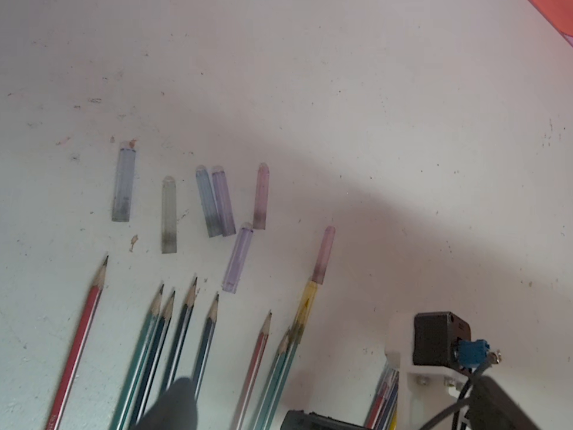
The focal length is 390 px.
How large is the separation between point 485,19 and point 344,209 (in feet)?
1.104

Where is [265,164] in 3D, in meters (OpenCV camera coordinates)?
(-0.015, -0.041, 0.329)

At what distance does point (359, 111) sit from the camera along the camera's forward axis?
376 millimetres

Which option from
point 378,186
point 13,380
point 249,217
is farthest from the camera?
point 378,186

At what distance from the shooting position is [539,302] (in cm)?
48.9

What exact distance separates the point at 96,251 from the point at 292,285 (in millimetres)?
146

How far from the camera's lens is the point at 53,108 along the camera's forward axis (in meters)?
0.268

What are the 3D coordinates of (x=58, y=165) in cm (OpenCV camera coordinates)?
(-14.3, -3.1, 26.8)

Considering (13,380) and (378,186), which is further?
(378,186)

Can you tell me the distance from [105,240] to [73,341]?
0.060 m

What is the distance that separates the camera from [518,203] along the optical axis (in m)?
0.482

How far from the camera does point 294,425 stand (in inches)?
11.86

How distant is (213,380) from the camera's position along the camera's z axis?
1.004 feet

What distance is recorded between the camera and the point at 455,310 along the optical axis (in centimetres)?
42.0

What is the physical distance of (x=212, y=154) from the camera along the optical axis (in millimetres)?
311

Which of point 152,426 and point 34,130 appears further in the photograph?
point 34,130

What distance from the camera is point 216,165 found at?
0.312 metres

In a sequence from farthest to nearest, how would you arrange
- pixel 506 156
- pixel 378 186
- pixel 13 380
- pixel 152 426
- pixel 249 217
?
pixel 506 156
pixel 378 186
pixel 249 217
pixel 13 380
pixel 152 426

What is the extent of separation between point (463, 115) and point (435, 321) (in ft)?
0.964

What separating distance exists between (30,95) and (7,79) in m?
0.014

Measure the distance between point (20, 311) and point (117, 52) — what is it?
0.166m

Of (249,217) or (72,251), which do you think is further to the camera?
(249,217)

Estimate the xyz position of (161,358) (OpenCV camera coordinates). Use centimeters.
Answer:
(-8.2, 9.0, 29.2)
